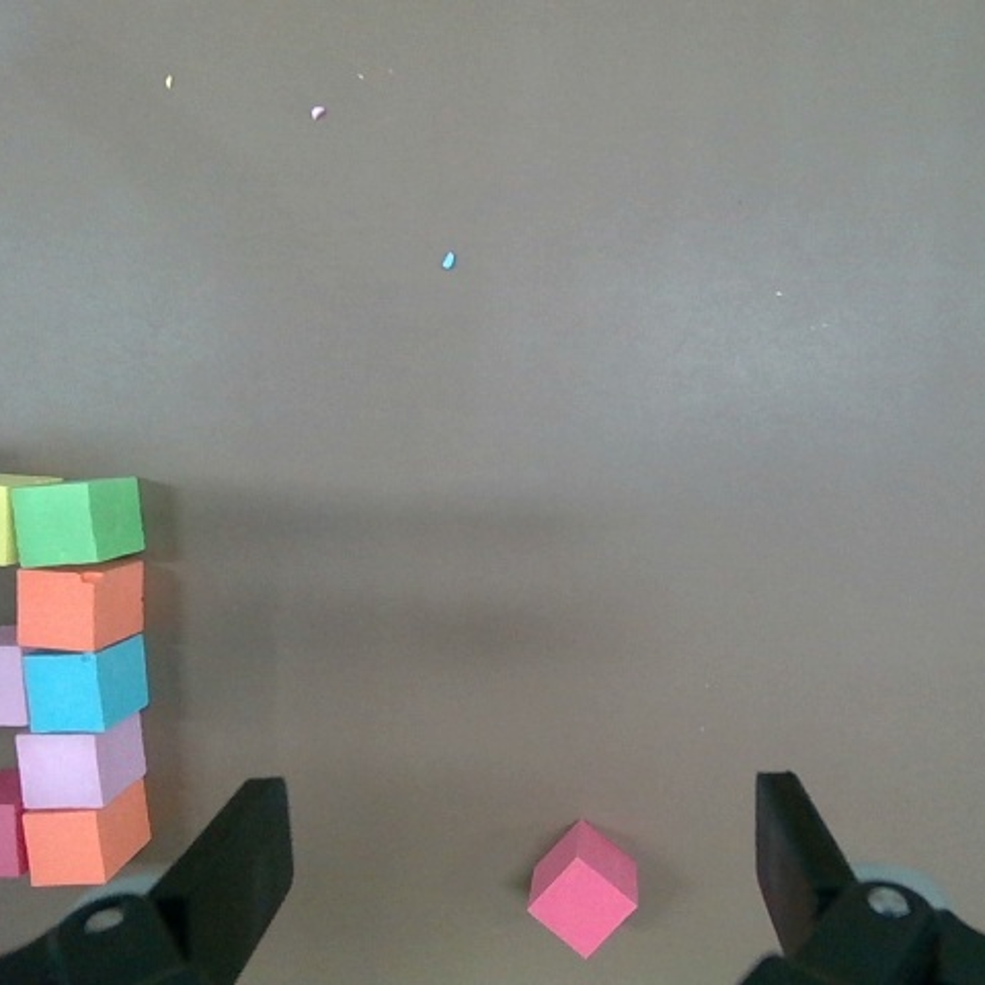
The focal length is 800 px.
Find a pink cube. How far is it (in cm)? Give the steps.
Location: (583, 883)
Edge pixels: (548, 928), (619, 849)
Apparent size = √((619 - 548)² + (928 - 849)²) = 106 px
Physical size ≈ 8.0 cm
Distance from the camera = focal length · physical size / apparent size = 800 · 8.0 / 106 = 60.4 cm
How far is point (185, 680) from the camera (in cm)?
65.1
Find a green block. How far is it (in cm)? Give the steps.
Location: (87, 522)
Edge pixels: (74, 483), (82, 563)
Apparent size = √((82 - 74)² + (563 - 483)²) = 80 px
Physical size ≈ 5.9 cm
Distance from the camera = focal length · physical size / apparent size = 800 · 5.9 / 80 = 59.0 cm
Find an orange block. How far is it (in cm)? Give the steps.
Location: (72, 846)
Edge pixels: (81, 809), (101, 882)
Apparent size = √((101 - 81)² + (882 - 809)²) = 76 px
Physical size ≈ 6.0 cm
Distance from the camera = focal length · physical size / apparent size = 800 · 6.0 / 76 = 63.2 cm
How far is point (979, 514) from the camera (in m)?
0.60
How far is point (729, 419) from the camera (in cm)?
60.3
